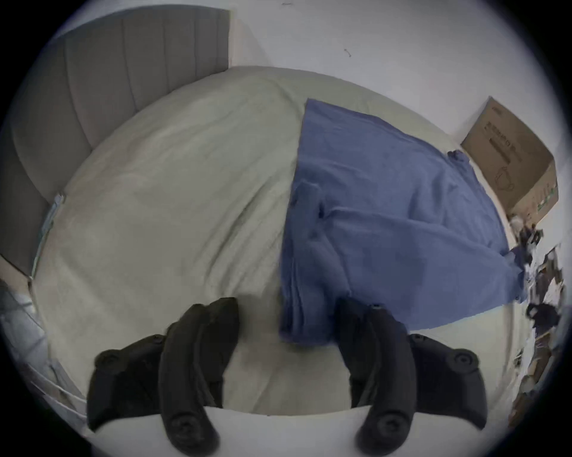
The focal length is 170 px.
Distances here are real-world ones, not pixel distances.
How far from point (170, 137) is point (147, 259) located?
17.7 cm

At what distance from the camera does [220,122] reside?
0.643 feet

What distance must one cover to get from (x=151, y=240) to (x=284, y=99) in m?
0.315

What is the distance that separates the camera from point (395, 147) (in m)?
0.230

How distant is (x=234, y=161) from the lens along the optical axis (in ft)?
0.502

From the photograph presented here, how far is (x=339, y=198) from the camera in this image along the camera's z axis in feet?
0.595

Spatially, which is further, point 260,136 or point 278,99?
point 278,99

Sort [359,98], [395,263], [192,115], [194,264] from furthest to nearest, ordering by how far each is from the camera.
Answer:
[359,98] → [192,115] → [395,263] → [194,264]

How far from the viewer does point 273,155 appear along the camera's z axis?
0.531 ft

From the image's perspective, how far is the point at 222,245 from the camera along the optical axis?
11.0cm

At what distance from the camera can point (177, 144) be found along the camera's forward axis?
0.546ft

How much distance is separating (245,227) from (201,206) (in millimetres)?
42

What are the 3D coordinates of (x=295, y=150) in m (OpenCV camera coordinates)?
(0.010, -0.085, 0.169)

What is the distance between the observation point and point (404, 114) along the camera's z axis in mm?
382

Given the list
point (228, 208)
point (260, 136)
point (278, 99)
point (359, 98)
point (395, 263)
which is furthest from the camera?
point (359, 98)

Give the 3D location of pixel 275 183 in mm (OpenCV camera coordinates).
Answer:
(-10, -39, 143)

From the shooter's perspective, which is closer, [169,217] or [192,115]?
[169,217]

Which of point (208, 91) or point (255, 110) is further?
point (208, 91)

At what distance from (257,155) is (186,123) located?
6.09 inches

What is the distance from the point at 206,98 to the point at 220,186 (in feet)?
0.937

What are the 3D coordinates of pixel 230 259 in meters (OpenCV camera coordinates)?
(-0.037, 0.020, 0.106)

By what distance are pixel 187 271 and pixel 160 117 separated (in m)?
0.322

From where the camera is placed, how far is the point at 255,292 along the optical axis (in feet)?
0.341
